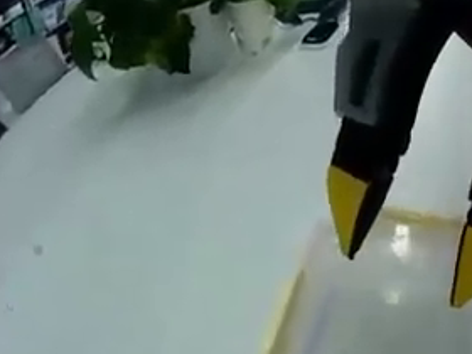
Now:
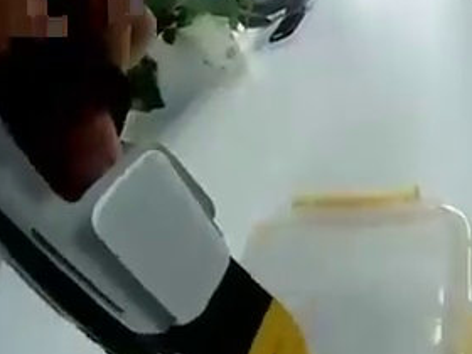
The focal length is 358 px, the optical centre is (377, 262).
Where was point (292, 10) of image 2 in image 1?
[326, 18]
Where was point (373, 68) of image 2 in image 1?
hidden
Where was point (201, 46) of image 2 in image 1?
[242, 25]
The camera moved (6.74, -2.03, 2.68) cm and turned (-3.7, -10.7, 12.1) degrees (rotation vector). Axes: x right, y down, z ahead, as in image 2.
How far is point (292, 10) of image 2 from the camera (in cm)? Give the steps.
Same point in image 1: (326, 18)
Lens distortion: too large to triangulate
Depth by eye: about 54.1 cm
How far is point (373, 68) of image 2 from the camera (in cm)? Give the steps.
Same point in image 1: hidden, so can't triangulate
Depth by eye: about 36.8 cm
